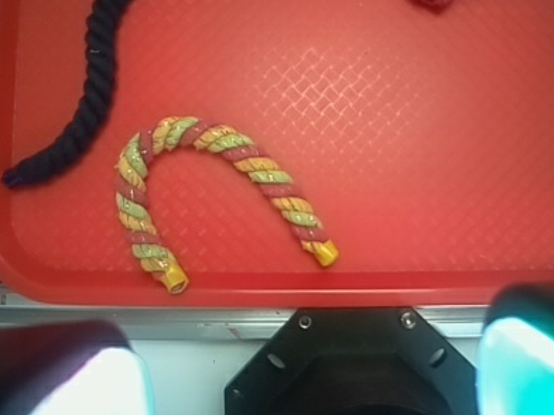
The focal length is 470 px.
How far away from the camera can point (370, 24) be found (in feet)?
0.913

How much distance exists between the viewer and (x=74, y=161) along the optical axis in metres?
0.287

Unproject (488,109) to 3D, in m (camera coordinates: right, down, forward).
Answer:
(0.129, -0.060, 0.273)

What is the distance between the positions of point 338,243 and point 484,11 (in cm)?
17.1

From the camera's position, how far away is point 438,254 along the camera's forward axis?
10.73 inches

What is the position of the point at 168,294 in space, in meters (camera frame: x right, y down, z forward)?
(-0.060, 0.049, 0.267)

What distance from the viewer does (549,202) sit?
26.9 cm

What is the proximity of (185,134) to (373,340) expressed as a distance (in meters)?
0.158

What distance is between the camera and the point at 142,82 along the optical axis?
11.30 inches

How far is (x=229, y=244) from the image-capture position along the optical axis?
278 mm

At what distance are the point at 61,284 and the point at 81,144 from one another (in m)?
0.082

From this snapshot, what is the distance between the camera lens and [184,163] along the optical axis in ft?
0.920

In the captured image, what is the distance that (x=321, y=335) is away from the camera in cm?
25.9

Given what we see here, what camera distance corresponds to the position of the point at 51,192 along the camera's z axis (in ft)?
0.948

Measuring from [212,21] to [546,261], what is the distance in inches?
9.89

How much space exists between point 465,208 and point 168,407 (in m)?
0.214

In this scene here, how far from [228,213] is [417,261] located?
116 mm

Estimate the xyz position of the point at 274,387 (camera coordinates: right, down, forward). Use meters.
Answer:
(-0.001, 0.099, 0.257)
